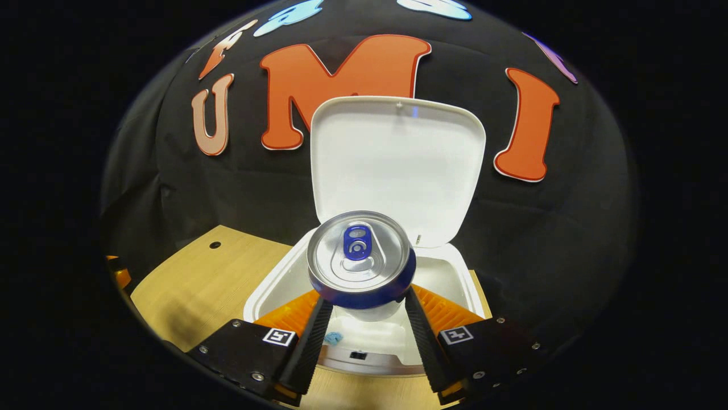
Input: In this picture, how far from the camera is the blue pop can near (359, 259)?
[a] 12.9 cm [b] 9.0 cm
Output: b
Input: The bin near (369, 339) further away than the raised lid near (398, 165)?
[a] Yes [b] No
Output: a
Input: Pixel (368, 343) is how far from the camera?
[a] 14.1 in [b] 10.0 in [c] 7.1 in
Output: b
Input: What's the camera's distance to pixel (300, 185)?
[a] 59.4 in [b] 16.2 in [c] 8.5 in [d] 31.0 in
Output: b
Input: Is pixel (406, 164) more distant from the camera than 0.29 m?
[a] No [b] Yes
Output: a
